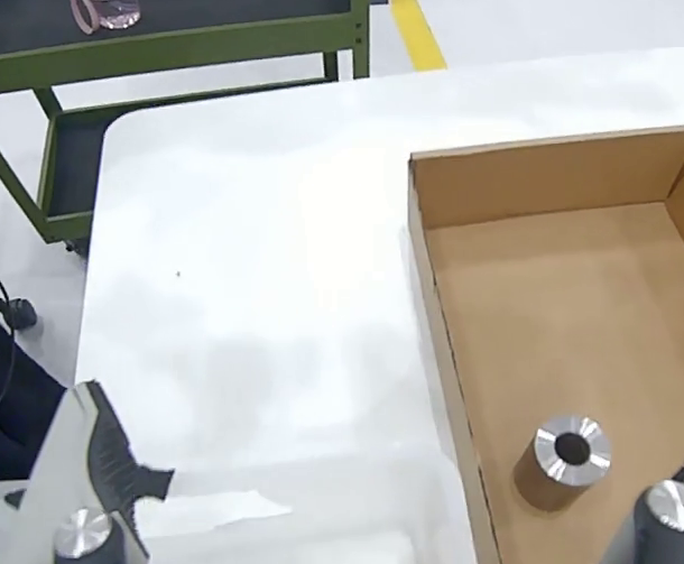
**Let me know the depth of the cardboard box located at x=635, y=295. Report lengths in metres. Reply in plain English.**
The distance from the camera to the cardboard box located at x=635, y=295 is 0.356 meters.

**How long would a straight line from the spot at pixel x=391, y=373 to the spot at pixel x=15, y=26 be (metres)? Reply in plain English.**
The distance of the spot at pixel x=391, y=373 from the spot at pixel x=15, y=26 is about 1.059 meters.

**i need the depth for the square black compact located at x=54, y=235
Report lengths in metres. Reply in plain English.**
No square black compact in view, so I can't say.

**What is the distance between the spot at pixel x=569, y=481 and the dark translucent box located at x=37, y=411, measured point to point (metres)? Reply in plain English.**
No dark translucent box in view, so I can't say.

**How much is the distance from the metal cylinder located at x=567, y=456 to the spot at pixel x=387, y=71 (metres)? Reply in plain English.**
Measured point to point, the metal cylinder located at x=567, y=456 and the spot at pixel x=387, y=71 are 1.609 meters apart.

